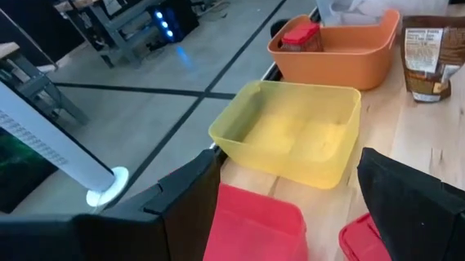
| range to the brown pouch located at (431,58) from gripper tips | 33.2 cm. |
